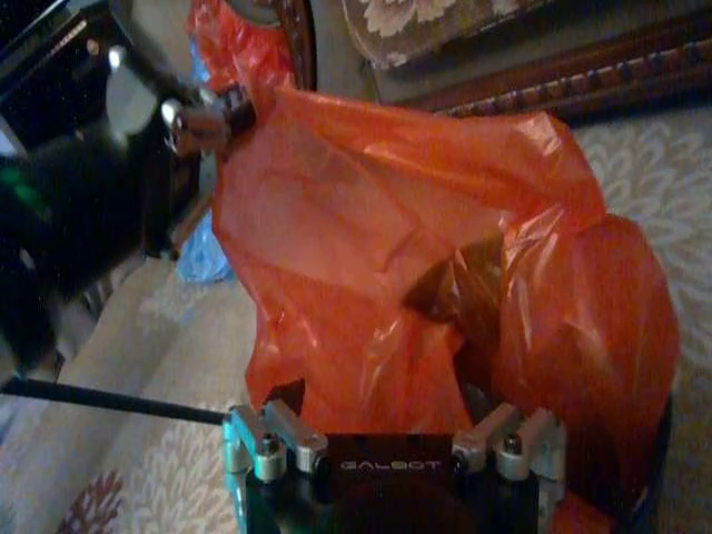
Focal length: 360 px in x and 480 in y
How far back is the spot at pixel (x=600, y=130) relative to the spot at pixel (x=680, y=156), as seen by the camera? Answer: 4.3 inches
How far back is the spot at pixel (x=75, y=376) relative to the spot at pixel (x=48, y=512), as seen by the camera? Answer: 13.8 inches
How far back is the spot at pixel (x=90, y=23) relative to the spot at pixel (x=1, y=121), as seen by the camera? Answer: 16.0 inches
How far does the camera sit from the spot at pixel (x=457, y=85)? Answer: 28.4 inches
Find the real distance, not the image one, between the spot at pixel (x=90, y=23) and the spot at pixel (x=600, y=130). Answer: 80.6 inches
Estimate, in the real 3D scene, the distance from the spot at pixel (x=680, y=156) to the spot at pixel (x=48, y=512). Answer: 57.7 inches
